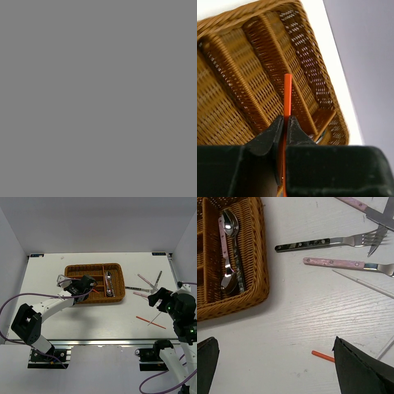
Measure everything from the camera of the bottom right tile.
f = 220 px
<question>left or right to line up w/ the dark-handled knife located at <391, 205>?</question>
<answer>Right</answer>
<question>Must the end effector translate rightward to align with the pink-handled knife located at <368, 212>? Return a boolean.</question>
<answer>True</answer>
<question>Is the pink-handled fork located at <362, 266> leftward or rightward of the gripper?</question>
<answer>Right</answer>
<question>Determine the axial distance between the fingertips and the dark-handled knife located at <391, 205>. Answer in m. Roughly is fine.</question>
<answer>Around 0.31 m</answer>
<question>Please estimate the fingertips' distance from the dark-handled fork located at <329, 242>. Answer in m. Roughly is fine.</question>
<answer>Around 0.31 m</answer>
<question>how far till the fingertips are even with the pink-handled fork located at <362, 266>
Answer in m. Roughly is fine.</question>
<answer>Around 0.22 m</answer>
